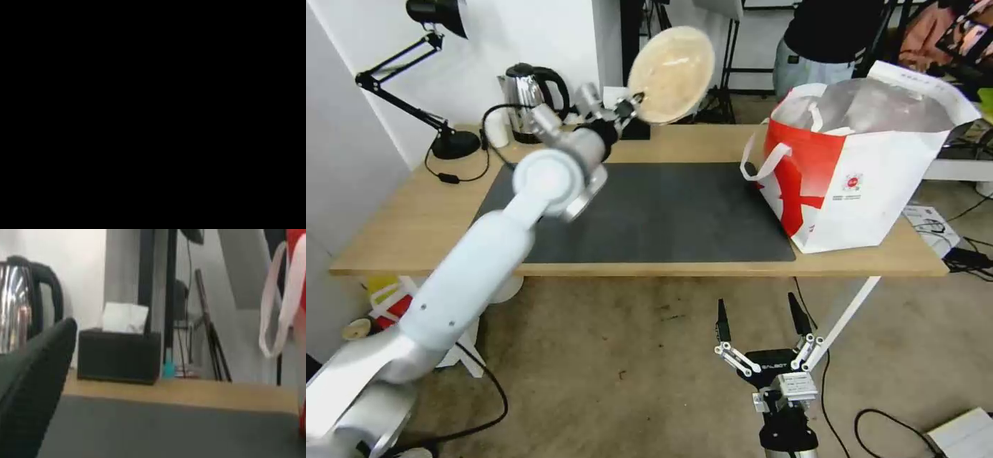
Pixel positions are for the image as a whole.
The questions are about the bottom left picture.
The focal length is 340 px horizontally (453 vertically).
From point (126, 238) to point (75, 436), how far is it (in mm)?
675

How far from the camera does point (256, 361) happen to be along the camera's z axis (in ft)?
10.179

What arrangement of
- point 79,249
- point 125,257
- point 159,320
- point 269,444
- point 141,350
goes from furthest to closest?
point 159,320
point 125,257
point 79,249
point 141,350
point 269,444

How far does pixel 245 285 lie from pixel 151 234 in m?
1.072

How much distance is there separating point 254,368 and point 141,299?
7.413 ft

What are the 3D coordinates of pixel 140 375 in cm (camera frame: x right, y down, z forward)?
(-3.0, 5.9, 88.2)

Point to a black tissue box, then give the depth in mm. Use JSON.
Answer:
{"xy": [117, 355], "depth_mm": 881}

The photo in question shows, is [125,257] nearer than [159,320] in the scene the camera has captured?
Yes

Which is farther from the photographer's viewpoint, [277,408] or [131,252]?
[131,252]

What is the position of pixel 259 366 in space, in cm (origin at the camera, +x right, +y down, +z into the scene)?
(98.6, 15.5, 309.2)

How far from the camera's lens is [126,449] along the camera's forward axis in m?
0.518

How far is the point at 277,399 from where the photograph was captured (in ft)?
2.638

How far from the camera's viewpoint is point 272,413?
0.694m

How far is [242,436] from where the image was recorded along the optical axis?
0.573 m

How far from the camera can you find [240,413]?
27.10 inches

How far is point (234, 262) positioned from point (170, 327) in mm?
624

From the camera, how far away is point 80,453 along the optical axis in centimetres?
50.2

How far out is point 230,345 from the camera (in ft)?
10.427
